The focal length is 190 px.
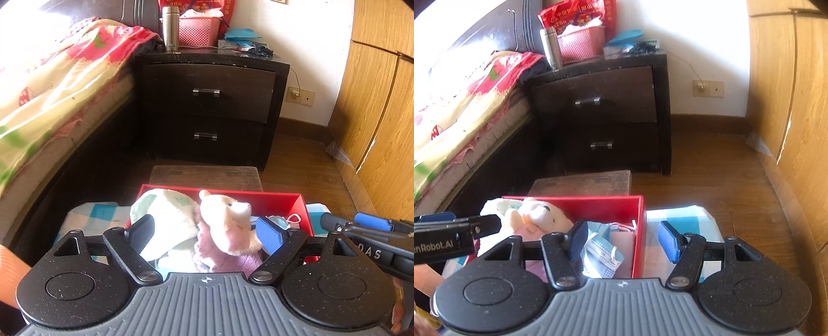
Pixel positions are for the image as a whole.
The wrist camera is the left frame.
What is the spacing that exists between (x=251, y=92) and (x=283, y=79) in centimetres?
11.9

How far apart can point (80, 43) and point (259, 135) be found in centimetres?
79.4

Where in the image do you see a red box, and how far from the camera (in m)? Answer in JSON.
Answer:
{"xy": [274, 200], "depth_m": 0.317}

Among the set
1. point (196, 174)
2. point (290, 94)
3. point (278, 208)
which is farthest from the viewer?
point (290, 94)

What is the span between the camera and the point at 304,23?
0.650 m

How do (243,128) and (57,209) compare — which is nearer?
(57,209)

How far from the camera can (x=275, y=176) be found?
82.9 centimetres

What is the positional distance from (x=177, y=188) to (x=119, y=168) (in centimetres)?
39.1

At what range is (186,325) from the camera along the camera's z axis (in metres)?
0.040

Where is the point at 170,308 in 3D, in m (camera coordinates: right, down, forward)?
(-0.010, 0.038, 0.046)

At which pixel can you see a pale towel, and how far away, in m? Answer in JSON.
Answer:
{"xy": [165, 217], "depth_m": 0.239}

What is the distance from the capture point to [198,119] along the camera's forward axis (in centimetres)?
69.9

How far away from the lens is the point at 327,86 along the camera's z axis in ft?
2.783

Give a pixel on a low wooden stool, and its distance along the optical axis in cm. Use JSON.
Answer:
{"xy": [207, 176], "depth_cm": 46.4}

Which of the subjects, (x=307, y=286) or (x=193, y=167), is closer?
(x=307, y=286)

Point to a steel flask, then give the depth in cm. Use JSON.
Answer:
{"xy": [170, 28], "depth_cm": 54.5}

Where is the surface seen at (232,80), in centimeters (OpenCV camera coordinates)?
(8.4, -31.2, 57.2)

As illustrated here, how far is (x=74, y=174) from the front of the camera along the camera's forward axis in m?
0.392

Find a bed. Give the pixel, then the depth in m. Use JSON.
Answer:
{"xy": [52, 98], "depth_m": 0.341}

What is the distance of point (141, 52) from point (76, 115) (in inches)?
14.79

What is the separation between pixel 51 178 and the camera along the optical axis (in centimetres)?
32.8

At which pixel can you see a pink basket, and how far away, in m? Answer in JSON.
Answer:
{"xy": [199, 31], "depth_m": 0.614}

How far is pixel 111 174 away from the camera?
568 mm
